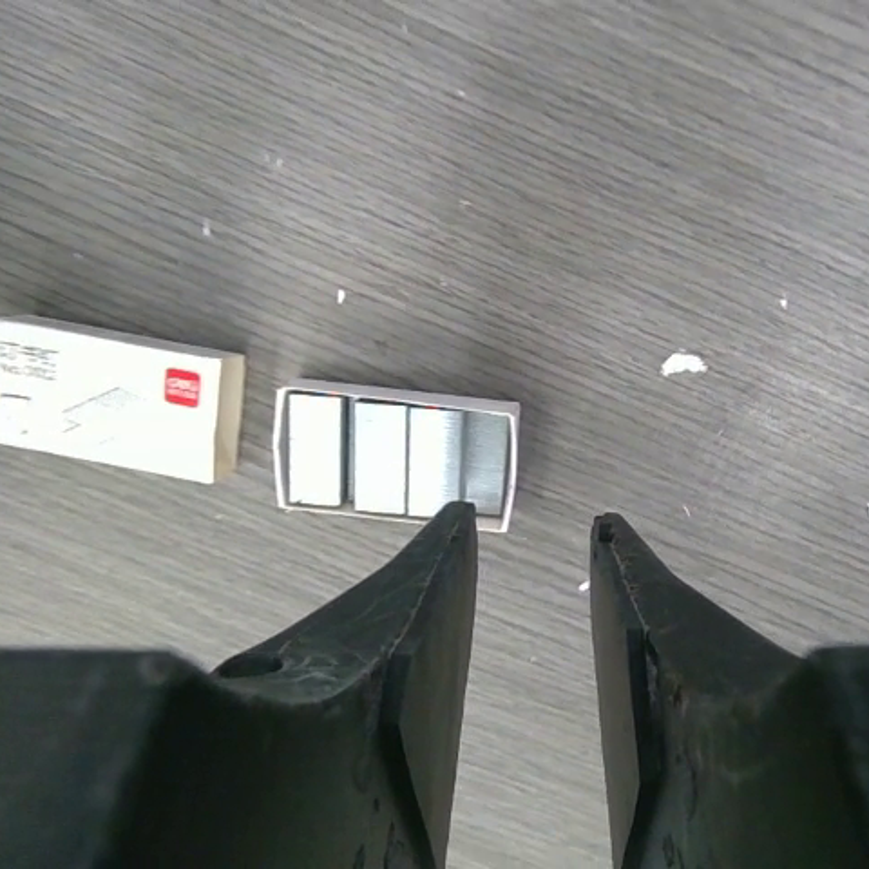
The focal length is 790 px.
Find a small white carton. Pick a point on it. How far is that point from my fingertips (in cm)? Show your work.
Where the fingertips would meet: at (529, 526), depth ≈ 14.9 cm
Small white carton: at (102, 397), depth ≈ 17.9 cm
Ahead = object depth - fingertip depth = 17.9 - 14.9 = 3.0 cm
Right of the fingertips ≈ -9.9 cm
Down from the fingertips ≈ -2.6 cm
Distance = √(ahead² + right² + down²) = √(3.0² + (-9.9)² + (-2.6)²) = 10.7 cm
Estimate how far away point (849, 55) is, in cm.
16.9
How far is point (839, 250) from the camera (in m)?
0.180
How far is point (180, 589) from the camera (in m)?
0.210
